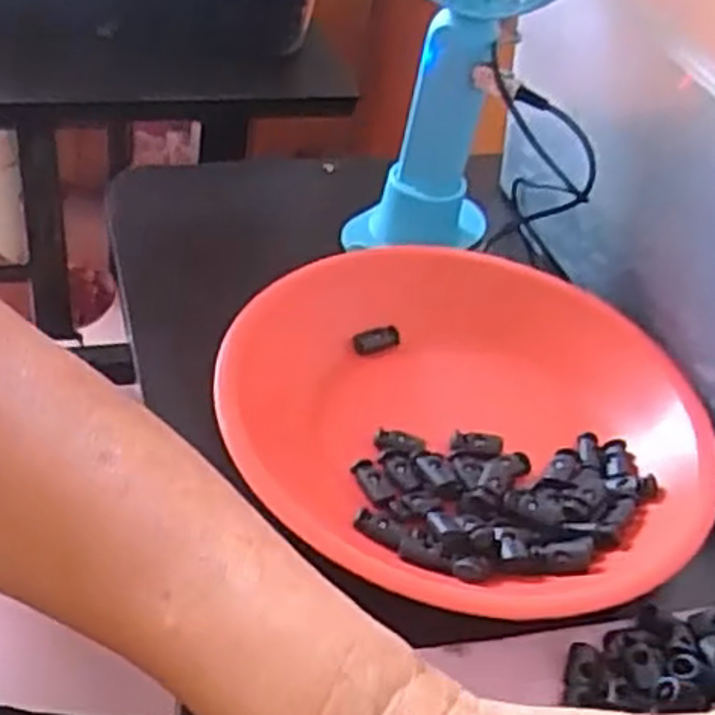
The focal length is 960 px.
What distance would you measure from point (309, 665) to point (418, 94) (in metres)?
0.301

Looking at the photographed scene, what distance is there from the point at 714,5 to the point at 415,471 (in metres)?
0.351

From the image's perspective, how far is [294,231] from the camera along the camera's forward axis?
0.519m

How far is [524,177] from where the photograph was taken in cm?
52.3

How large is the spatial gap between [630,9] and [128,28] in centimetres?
29.4

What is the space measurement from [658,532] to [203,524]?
0.602 ft

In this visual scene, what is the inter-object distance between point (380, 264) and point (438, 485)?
0.393 feet

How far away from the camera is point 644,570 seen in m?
0.346

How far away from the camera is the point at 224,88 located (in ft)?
1.950

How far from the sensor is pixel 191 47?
1.991ft

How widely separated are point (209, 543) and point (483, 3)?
28.3 centimetres

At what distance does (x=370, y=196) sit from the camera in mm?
531

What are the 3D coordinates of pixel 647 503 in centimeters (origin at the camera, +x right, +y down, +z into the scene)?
(11.1, 5.8, 38.2)

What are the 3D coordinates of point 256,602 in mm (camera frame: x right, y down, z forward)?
(-28, 68, 260)

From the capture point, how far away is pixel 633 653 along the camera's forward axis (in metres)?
0.327

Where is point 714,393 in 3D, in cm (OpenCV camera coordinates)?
(14.4, 1.6, 41.1)

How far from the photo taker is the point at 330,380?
0.434 m

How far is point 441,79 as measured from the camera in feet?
1.495
